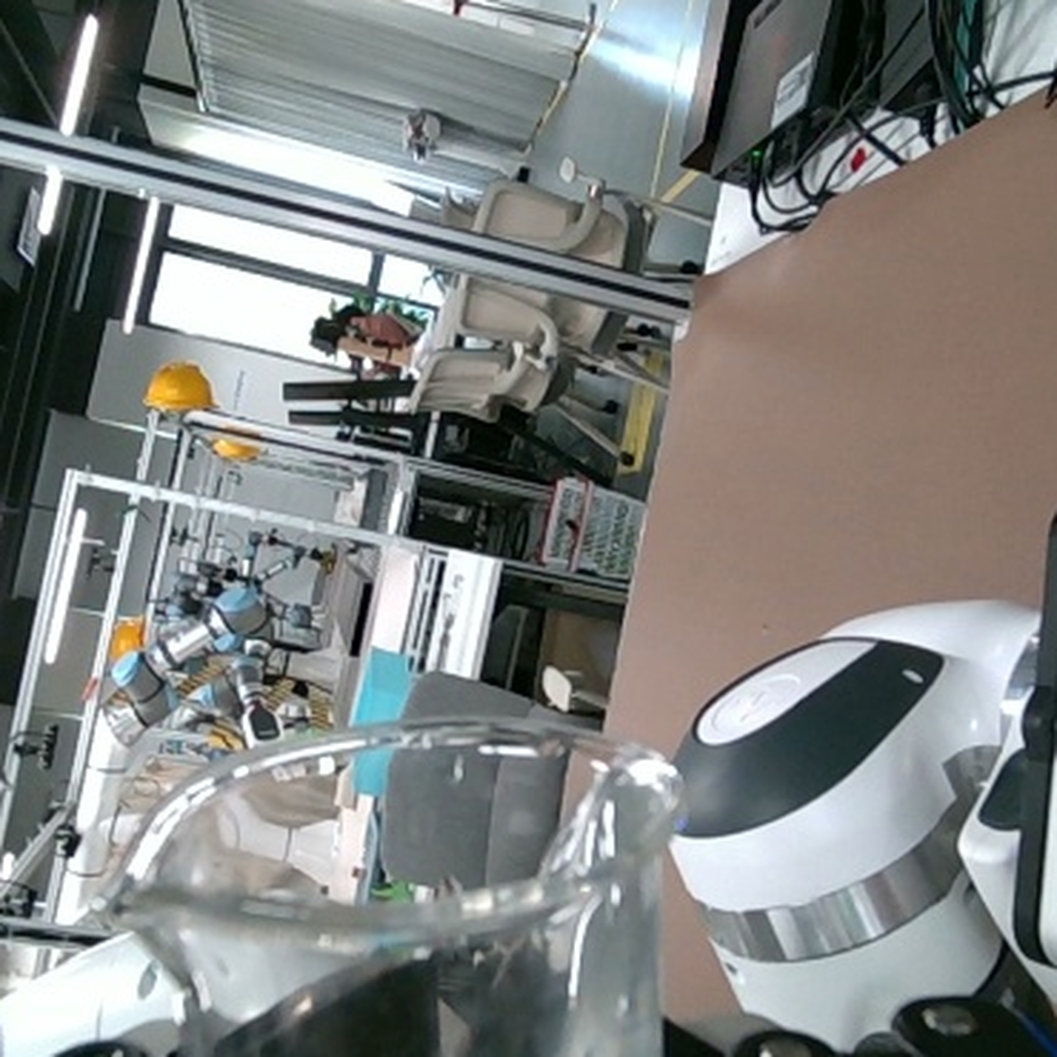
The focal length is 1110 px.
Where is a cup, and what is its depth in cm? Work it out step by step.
Pixel: (424, 981)
Endpoints: (172, 971), (658, 971)
Apparent size = 658 − 172 = 486 px
True size ≈ 4.8 cm
Distance from the camera = focal length × true size ÷ apparent size = 1110 × 4.8 ÷ 486 = 11.0 cm
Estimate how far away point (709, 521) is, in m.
1.131
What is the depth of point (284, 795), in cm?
14.6
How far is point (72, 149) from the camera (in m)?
1.146
